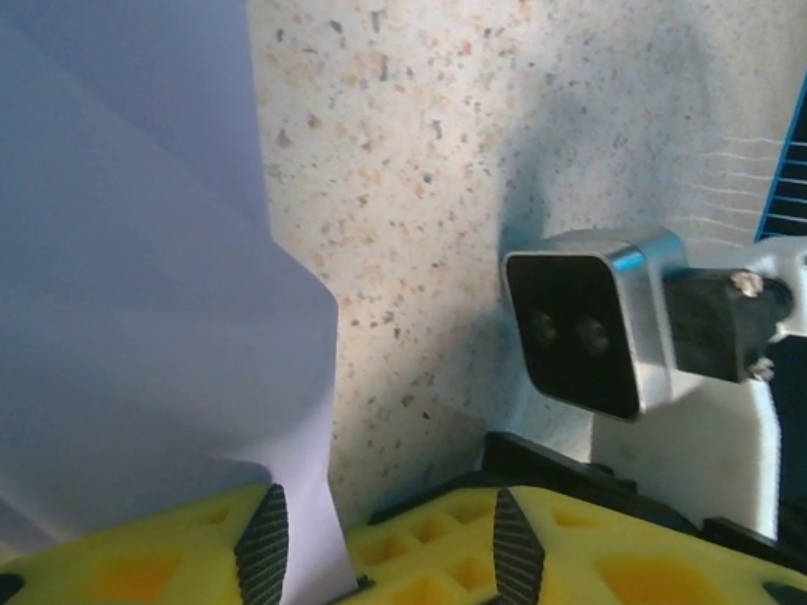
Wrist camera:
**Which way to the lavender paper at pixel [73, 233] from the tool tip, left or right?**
Looks like left.

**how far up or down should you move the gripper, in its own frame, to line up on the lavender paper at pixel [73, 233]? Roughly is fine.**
0.04 metres up in the wrist view.

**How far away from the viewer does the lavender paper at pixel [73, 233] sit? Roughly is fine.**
The lavender paper at pixel [73, 233] sits about 0.08 metres away.

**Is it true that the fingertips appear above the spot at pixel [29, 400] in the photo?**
No.

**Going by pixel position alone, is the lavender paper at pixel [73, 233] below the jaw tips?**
No.

